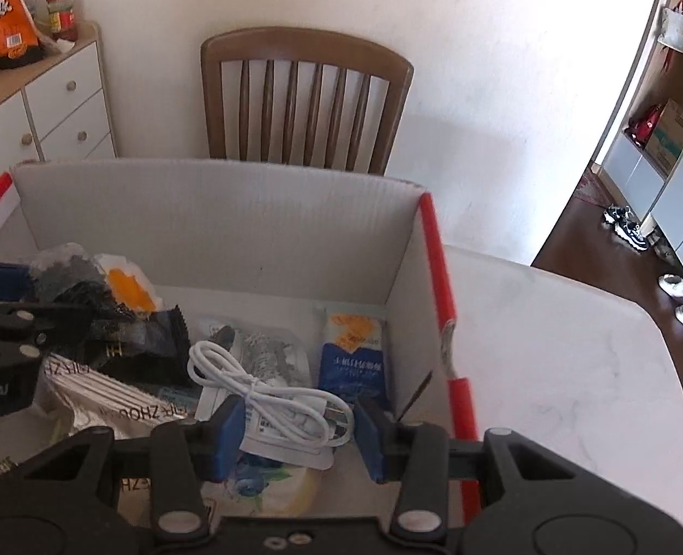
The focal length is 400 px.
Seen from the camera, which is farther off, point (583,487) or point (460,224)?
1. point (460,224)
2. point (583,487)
1. point (460,224)
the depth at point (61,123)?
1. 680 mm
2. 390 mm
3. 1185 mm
1. 680 mm
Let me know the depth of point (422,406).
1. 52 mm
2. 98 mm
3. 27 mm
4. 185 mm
4. 185 mm
